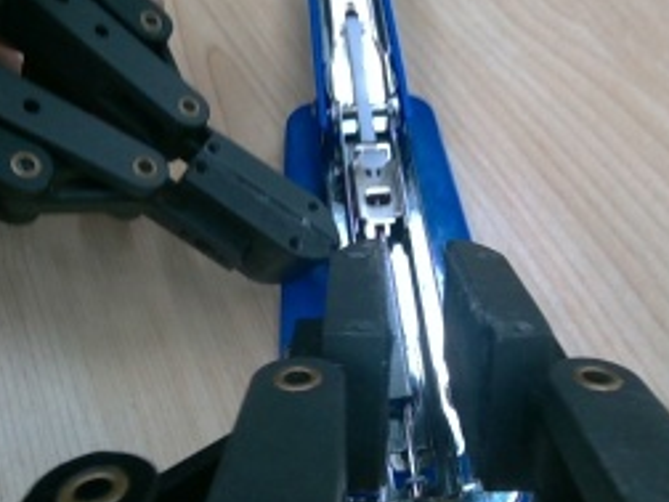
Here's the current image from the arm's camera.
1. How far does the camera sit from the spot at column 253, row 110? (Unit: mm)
approximately 203 mm
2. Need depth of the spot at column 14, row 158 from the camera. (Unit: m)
approximately 0.110 m
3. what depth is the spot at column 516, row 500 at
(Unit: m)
approximately 0.123 m
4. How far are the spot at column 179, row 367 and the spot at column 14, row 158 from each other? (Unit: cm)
approximately 7.1 cm
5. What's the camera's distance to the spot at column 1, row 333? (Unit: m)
approximately 0.167 m
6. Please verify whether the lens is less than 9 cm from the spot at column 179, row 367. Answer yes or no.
no
